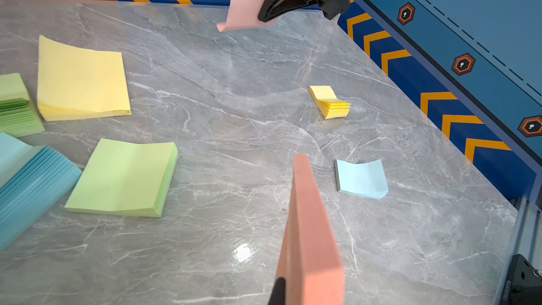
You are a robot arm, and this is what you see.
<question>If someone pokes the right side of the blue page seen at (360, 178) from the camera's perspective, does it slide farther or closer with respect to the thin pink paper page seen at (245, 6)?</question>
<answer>closer</answer>
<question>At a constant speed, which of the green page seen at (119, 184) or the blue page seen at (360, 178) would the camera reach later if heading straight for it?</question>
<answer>the blue page</answer>
